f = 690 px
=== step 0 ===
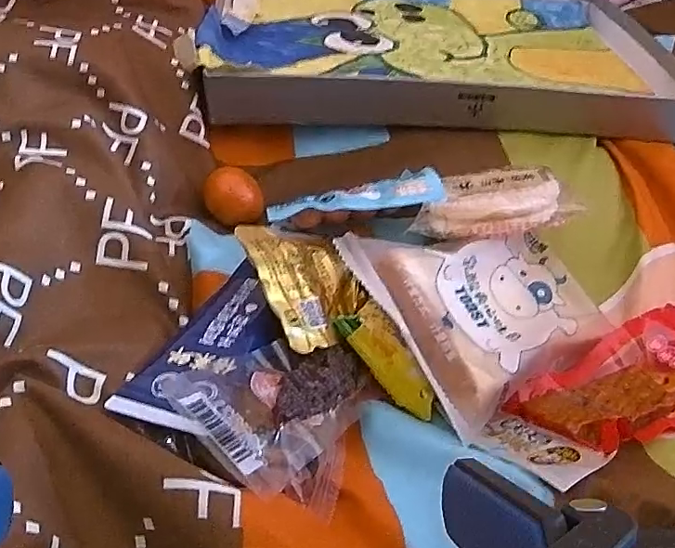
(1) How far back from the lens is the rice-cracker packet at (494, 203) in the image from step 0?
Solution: 0.337 m.
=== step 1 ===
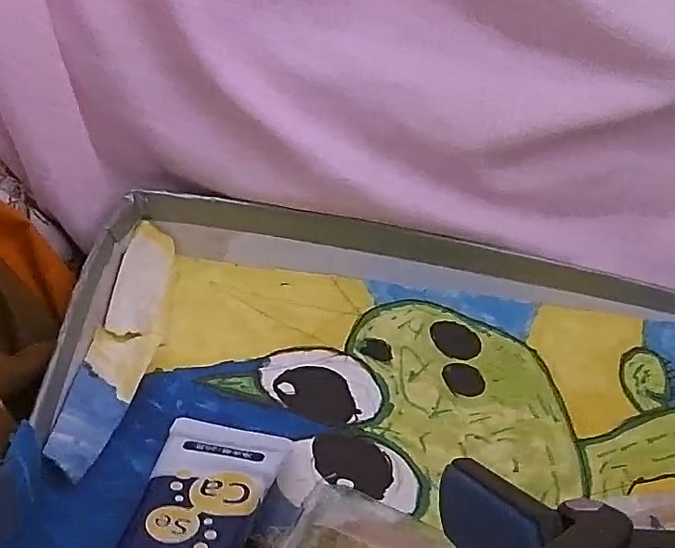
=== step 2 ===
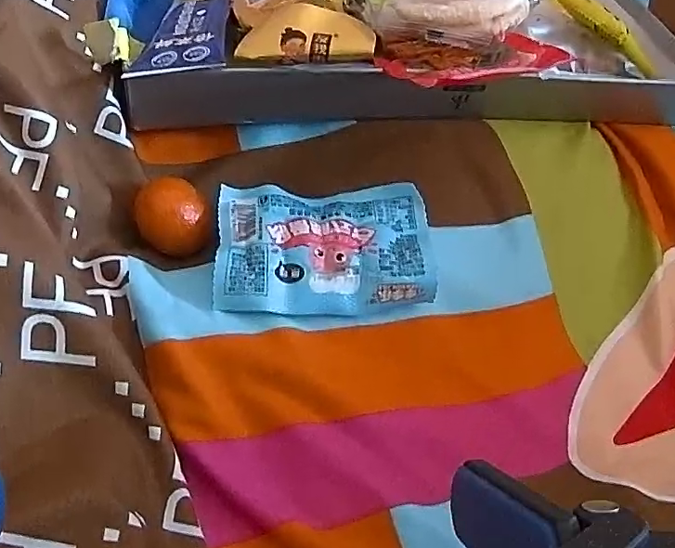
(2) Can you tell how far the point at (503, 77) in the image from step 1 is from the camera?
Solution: 0.313 m.
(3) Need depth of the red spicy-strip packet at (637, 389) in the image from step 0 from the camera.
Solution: 0.305 m.
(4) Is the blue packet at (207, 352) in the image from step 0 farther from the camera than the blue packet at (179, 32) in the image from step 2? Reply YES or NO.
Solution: NO.
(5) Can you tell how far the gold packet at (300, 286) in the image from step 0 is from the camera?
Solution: 0.299 m.
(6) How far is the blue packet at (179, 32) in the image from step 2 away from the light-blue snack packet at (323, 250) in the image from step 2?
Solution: 0.134 m.
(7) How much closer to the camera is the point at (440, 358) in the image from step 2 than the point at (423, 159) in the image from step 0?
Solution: 0.139 m.
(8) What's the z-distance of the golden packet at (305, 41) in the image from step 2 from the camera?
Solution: 0.305 m.
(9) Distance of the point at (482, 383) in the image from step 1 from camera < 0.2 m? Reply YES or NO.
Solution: NO.
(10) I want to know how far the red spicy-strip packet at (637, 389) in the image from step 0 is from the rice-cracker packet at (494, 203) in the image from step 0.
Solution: 0.114 m.
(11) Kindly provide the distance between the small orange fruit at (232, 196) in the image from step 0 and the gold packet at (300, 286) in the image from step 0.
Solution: 0.107 m.
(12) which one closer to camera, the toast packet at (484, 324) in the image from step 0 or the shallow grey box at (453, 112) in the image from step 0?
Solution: The toast packet.
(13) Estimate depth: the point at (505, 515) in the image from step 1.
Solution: 0.113 m.
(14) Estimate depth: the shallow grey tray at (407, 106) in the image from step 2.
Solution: 0.351 m.
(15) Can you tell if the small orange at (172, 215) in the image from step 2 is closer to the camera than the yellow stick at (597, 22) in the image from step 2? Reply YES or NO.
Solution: YES.
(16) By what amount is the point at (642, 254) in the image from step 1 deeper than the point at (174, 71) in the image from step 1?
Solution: 0.080 m.
